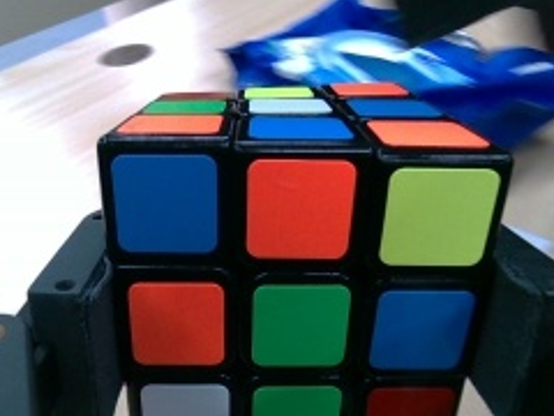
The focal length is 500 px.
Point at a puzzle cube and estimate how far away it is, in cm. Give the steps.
Position in the image: (298, 290)
Edges: (116, 275), (490, 267)
Size in the image = √((490 − 116)² + (275 − 267)²) = 374 px
Physical size ≈ 5.8 cm
Distance from the camera = focal length × physical size ÷ size in the image = 500 × 5.8 ÷ 374 = 7.8 cm
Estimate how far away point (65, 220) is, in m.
0.28
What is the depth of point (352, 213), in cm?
7.3
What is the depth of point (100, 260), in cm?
8.1
